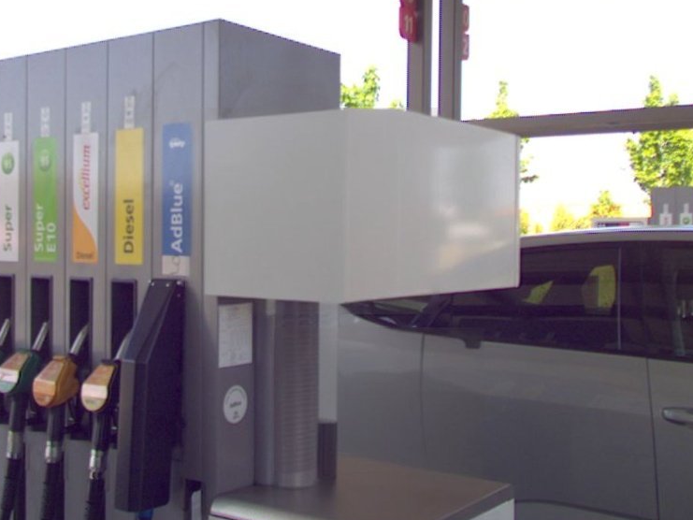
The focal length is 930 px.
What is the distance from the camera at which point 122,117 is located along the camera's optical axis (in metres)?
2.32

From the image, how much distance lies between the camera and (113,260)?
221 cm

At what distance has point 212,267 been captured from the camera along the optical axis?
2159 mm

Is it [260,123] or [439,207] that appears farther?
[260,123]

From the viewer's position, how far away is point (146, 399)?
30.8ft

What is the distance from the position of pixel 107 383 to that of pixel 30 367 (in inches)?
77.1

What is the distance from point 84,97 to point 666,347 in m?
1.91

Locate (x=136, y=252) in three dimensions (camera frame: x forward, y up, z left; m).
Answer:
(2.17, 0.01, 0.50)

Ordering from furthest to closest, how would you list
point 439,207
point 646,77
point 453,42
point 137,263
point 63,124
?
point 646,77 → point 453,42 → point 63,124 → point 137,263 → point 439,207

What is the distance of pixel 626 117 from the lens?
27.7ft

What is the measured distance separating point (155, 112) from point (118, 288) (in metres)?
0.43

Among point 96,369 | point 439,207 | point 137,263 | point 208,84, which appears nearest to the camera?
point 439,207

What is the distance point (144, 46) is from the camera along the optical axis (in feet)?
7.56

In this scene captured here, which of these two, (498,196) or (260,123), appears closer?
(498,196)

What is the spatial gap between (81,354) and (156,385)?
325cm

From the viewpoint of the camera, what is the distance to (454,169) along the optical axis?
1830 mm

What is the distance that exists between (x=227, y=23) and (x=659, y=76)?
2379 cm

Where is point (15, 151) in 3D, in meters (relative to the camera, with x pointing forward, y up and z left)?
(2.55, 0.30, 0.94)

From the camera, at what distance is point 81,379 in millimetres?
10518

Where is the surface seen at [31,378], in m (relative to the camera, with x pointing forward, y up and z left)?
(10.61, -1.35, 3.69)

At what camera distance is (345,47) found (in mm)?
2106

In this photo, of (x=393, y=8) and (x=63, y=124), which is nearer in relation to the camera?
(x=393, y=8)

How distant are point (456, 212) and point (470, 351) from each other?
5.42 feet
